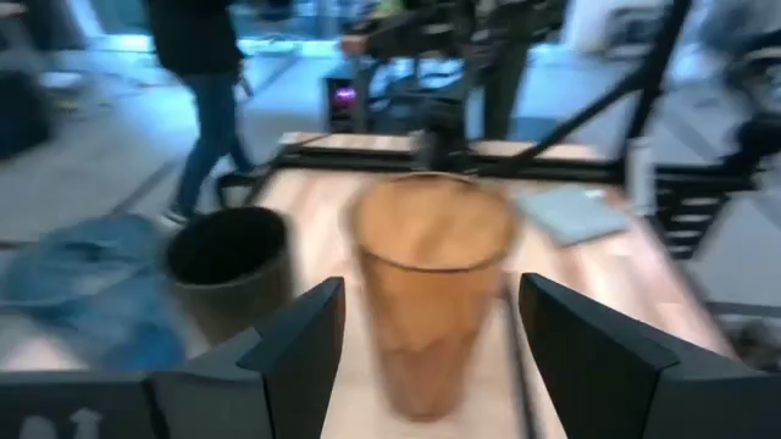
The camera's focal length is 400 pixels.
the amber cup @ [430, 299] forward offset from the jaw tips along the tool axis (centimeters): 9.8
